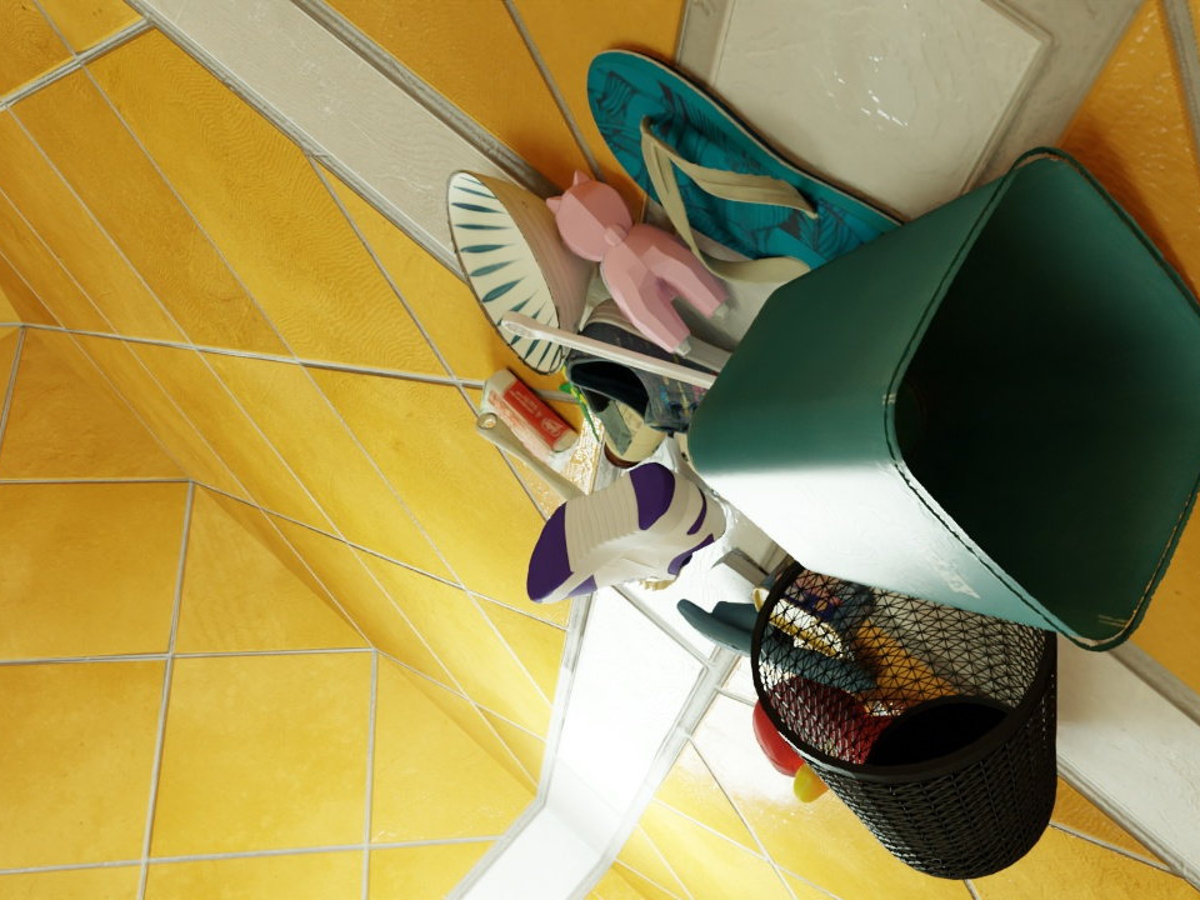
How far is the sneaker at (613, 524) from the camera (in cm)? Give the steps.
Edge pixels: (530, 554), (726, 516)
Physical size parallel to the image plane ≈ 19.7 cm
Size in pixels = √((726 − 530)² + (554 − 516)²) = 200 px
Focal length ≈ 1150 px
Depth = focal length × physical size ÷ size in pixels = 1150 × 19.7 ÷ 200 = 113.3 cm
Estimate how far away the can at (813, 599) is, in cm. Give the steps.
Edge pixels: (756, 588), (859, 631)
Physical size parallel to the image plane ≈ 10.1 cm
Size in pixels = √((859 − 756)² + (631 − 588)²) = 112 px
Depth = focal length × physical size ÷ size in pixels = 1150 × 10.1 ÷ 112 = 103.7 cm
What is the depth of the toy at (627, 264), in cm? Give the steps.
Edge pixels: (576, 172), (721, 322)
Physical size parallel to the image plane ≈ 15.3 cm
Size in pixels = √((721 − 576)² + (322 − 172)²) = 209 px
Depth = focal length × physical size ÷ size in pixels = 1150 × 15.3 ÷ 209 = 84.2 cm
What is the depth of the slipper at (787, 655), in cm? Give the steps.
Edge pixels: (678, 601), (874, 686)
Physical size parallel to the image plane ≈ 21.3 cm
Size in pixels = √((874 − 678)² + (686 − 601)²) = 214 px
Depth = focal length × physical size ÷ size in pixels = 1150 × 21.3 ÷ 214 = 114.5 cm
